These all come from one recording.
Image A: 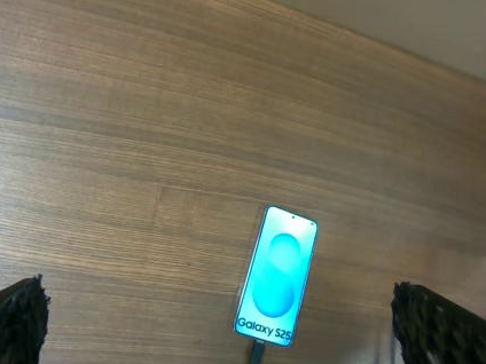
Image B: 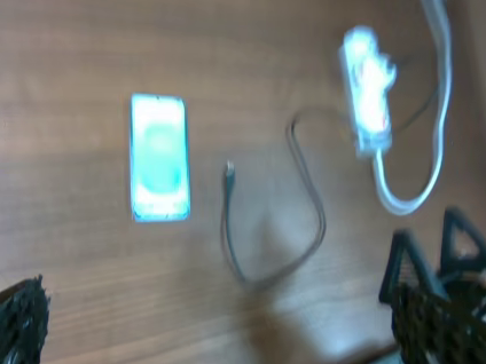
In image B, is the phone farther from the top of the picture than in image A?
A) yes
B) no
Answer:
B)
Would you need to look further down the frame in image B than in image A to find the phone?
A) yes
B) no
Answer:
B)
